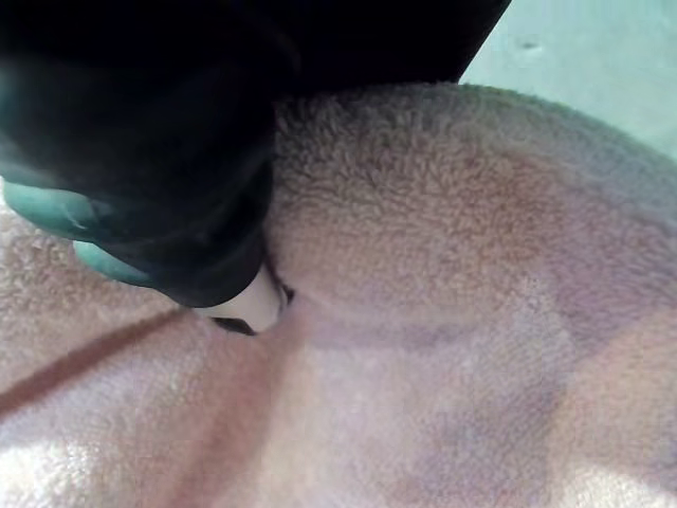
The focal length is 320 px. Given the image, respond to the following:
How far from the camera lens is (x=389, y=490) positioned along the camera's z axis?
0.111 m

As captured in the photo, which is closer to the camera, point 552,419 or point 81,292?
point 81,292

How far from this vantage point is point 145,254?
0.210 feet

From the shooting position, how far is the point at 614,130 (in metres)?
0.087

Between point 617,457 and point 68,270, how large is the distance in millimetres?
178

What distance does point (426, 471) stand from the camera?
0.108 metres

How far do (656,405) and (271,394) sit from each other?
13.1 cm

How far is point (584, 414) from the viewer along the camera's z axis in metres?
0.108

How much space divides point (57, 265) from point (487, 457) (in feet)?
0.446

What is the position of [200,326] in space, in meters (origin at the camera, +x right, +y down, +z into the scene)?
(-0.040, 0.019, 0.098)

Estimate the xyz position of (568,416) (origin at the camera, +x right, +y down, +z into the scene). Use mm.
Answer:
(81, 51, 108)

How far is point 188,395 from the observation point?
0.100m

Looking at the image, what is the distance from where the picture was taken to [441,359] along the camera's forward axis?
0.338ft

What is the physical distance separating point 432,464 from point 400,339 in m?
0.044

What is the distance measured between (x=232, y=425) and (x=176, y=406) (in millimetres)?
22

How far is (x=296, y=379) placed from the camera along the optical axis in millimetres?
114

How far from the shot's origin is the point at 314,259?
0.278 ft

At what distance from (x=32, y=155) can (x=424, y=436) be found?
0.121 metres

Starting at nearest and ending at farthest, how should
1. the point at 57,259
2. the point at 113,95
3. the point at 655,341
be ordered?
the point at 113,95, the point at 57,259, the point at 655,341

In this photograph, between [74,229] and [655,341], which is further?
[655,341]

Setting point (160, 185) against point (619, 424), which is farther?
point (619, 424)

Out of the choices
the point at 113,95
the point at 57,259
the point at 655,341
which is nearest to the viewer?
the point at 113,95

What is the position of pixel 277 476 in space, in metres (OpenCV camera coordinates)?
(-0.019, 0.076, 0.115)
